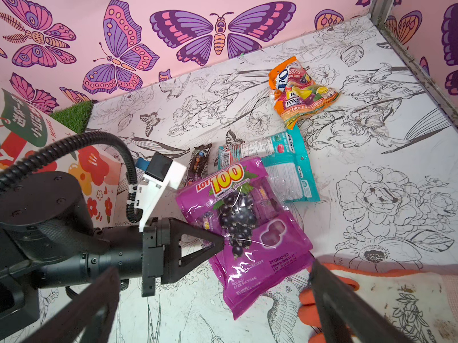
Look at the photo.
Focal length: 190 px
**Question:** how to center the jaws on the orange glossy packet at (301, 91)? left or right, up or down, how much
Answer in centimeters.
**Answer:** Go 16.7 cm to the right and 4.4 cm up.

**Question:** is the gripper right of the flat orange glove
**Answer:** no

**Question:** In the picture from the camera on the wrist, what's the up/down difference between the flat orange glove and the gripper's direction line (centimeters)?
**Answer:** Approximately 13.8 cm down.

**Question:** Quick sanity check: is the teal flat plastic packet at (287, 169) closer than 50 cm to the end effector tips?
**Answer:** yes

**Question:** Say whether the brown bar wrapper is less than 14 cm from the pincer tips.
**Answer:** no

**Question:** Along the approach axis only, how far from the fingertips to the purple glossy plastic grape-gummy bag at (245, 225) (centimeters)?
**Answer:** About 12.6 cm.

